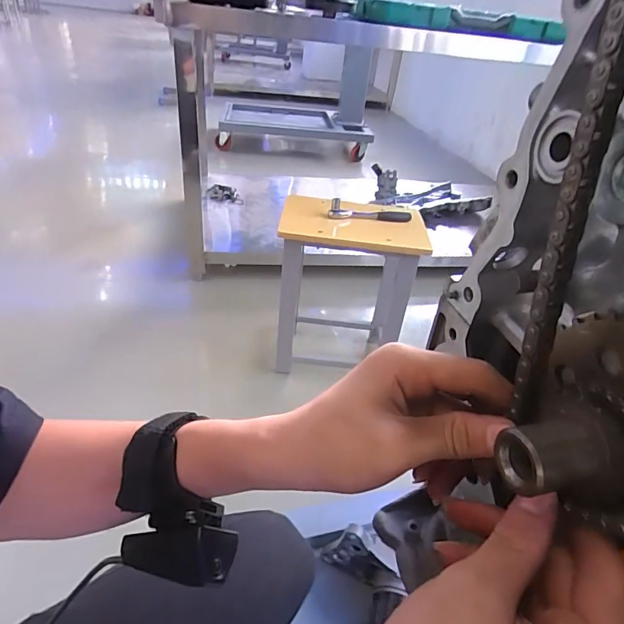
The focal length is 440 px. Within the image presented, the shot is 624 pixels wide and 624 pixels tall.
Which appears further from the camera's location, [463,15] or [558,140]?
[463,15]

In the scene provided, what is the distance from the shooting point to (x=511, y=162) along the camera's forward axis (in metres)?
0.209

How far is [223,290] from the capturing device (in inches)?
61.18

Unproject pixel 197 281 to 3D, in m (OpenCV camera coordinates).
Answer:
(-0.398, -0.106, 1.541)

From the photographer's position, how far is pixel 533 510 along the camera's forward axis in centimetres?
18.5

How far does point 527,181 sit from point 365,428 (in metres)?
0.137

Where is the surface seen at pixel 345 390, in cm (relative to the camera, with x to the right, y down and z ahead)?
(1.7, 4.0, 22.7)

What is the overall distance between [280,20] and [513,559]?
123.6 centimetres

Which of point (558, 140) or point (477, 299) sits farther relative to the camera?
point (477, 299)

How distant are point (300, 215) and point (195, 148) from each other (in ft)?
4.433

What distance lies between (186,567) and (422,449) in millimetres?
159

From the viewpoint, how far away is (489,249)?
9.15 inches

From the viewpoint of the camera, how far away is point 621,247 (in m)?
0.173

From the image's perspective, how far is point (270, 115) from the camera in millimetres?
2619

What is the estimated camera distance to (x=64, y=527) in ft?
0.954

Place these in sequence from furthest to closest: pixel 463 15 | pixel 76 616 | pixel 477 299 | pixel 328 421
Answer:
1. pixel 463 15
2. pixel 76 616
3. pixel 477 299
4. pixel 328 421

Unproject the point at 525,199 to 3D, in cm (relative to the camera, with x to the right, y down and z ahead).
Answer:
(10.0, -5.3, 20.9)

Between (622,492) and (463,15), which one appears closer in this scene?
(622,492)

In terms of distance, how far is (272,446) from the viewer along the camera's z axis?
9.16 inches

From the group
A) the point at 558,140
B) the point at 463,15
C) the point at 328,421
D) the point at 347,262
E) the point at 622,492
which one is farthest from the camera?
the point at 347,262

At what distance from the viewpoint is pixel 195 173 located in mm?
2210

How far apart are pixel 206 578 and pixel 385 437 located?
0.457ft

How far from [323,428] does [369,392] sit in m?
0.029
